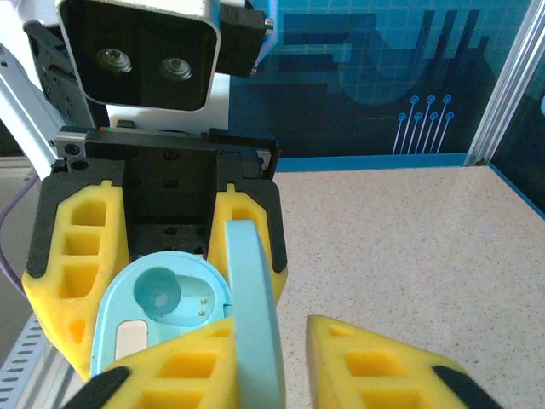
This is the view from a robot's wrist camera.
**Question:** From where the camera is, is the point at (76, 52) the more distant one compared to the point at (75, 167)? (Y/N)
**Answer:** N.

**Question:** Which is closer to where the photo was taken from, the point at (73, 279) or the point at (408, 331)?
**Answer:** The point at (73, 279).

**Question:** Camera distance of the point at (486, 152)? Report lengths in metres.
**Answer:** 0.787 meters.

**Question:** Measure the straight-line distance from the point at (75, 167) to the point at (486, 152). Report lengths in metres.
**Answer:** 0.889 meters.

